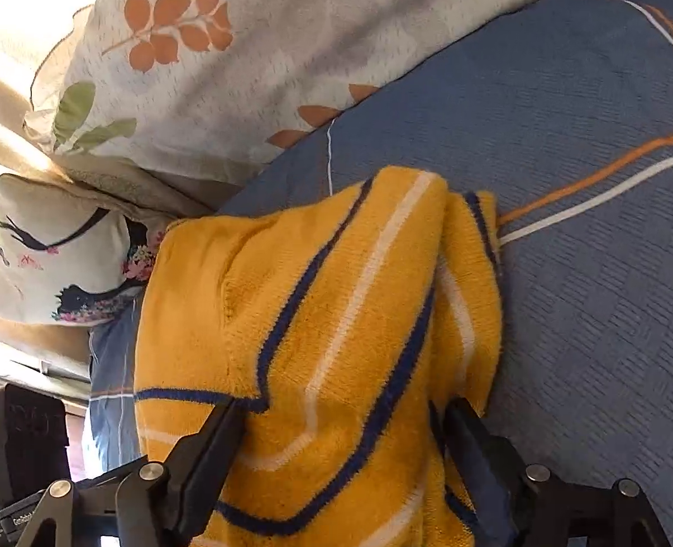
Question: Based on this photo, what's the distance between the spot at pixel (539, 277) and the bedspread at (626, 262)? (in cm) Leave out the unit.
Answer: 3

Question: For this image, determine the depth of the bedspread at (626, 262). (in cm) Leave out the unit.
Answer: 8

Question: How much extra depth does the spot at pixel (106, 305) have over the spot at pixel (558, 494)? (in cm) Leave out the unit.
Answer: 37

Question: Which has the larger distance to the camera, the smaller printed cushion at (57, 256) or the spot at pixel (562, 389)?
Answer: smaller printed cushion at (57, 256)

